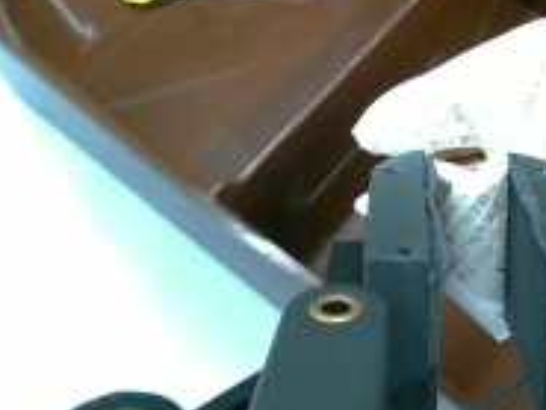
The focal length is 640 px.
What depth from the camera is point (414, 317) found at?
0.07 meters

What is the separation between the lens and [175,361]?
17.5 cm

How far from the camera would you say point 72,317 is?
0.595 ft

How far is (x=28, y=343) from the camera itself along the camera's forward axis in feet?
0.59

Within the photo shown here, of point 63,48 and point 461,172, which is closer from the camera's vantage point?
point 461,172

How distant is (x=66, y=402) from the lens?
17.4 centimetres

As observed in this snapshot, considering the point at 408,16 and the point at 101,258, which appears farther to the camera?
the point at 101,258

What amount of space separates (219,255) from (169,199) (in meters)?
0.03

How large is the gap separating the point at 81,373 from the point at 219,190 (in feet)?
0.25

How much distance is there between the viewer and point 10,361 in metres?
0.18

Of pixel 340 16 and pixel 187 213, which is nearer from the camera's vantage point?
pixel 187 213

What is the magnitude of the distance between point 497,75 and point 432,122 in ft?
0.05

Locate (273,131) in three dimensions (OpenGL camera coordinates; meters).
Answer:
(0.001, 0.022, -0.191)

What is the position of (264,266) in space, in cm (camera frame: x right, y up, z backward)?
(-0.1, -1.2, -13.1)

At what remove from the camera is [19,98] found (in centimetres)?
20.4

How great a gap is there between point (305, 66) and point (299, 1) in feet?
0.08

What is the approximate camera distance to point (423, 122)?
10.6cm
